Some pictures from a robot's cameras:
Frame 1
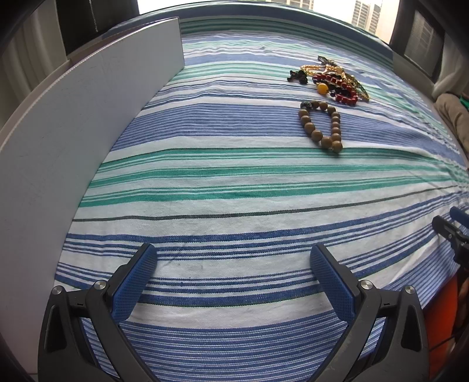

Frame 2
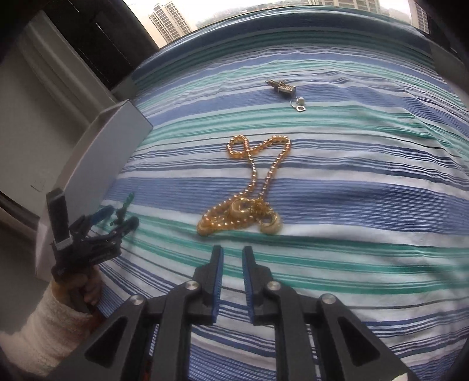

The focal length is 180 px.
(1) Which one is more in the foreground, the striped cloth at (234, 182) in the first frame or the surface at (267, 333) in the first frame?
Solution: the surface at (267, 333) in the first frame
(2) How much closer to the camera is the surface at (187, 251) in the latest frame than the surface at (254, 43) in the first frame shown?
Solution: 5.5 inches
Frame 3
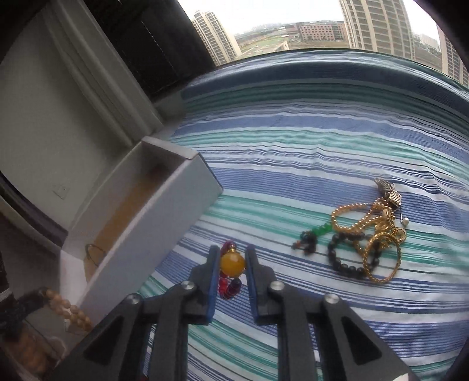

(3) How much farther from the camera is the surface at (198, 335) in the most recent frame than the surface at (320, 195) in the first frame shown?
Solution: 3.2 inches
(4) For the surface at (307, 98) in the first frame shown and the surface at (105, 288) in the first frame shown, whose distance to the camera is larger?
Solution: the surface at (307, 98) in the first frame shown
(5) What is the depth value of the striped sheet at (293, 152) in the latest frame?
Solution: approximately 13.4 inches
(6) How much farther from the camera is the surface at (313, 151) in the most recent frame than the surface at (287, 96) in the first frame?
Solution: 4.8 inches
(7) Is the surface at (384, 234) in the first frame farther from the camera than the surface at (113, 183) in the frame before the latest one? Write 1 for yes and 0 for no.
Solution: 0
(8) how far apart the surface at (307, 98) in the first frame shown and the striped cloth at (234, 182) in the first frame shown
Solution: approximately 6.5 inches
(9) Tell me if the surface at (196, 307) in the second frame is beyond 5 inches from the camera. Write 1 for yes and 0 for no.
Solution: 0
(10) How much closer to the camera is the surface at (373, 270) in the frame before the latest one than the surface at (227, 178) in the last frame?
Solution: 10.1 inches
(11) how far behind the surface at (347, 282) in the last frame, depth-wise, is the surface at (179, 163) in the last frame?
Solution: approximately 6.7 inches
